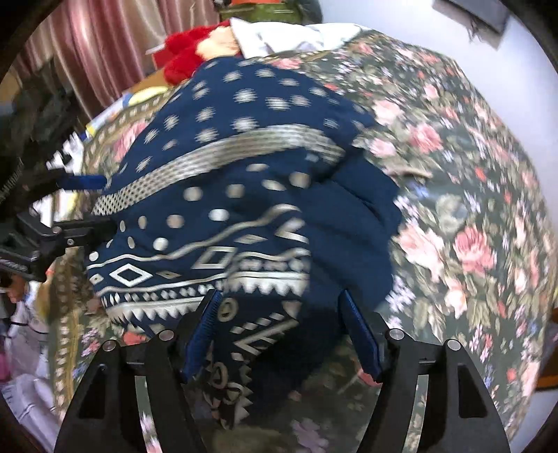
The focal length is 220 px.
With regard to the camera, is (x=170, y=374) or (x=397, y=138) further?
(x=397, y=138)

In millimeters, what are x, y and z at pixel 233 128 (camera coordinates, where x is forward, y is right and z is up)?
(117, -29, 64)

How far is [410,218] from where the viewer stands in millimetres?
163

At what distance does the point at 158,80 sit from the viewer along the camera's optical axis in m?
0.38

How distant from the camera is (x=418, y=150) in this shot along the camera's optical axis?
20.2 centimetres

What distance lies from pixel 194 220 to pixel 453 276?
7.73 inches

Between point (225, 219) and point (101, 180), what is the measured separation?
18.3 centimetres

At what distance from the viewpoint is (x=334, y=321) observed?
10.5 cm

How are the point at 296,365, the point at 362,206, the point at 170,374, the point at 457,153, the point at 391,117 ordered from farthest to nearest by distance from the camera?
the point at 391,117 > the point at 457,153 > the point at 362,206 > the point at 296,365 > the point at 170,374

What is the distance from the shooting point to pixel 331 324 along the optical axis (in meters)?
0.10

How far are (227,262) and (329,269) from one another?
5.6 cm

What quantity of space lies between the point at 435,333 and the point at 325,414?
91mm

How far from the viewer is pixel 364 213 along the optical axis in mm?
135

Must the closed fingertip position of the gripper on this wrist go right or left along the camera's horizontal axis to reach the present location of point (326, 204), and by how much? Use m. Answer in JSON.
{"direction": "right", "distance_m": 0.027}

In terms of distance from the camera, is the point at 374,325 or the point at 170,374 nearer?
the point at 170,374

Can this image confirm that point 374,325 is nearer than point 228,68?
Yes

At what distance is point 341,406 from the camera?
87 millimetres

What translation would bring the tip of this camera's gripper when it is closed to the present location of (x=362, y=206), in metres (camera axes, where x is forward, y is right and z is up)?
(0.009, 0.054, 0.055)

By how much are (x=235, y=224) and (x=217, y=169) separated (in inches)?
1.38

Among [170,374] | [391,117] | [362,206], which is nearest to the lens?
[170,374]

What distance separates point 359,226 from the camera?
128mm

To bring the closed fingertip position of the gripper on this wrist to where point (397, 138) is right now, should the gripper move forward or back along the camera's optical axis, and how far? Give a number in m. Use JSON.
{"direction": "forward", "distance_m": 0.088}

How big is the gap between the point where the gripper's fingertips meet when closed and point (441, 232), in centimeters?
15.0

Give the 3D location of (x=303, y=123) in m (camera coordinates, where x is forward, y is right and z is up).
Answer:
(0.123, 0.015, 0.071)

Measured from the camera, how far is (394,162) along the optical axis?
20.0 centimetres

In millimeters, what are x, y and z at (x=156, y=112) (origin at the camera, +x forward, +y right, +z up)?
(190, -146, 144)

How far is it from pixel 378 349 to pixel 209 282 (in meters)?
0.09
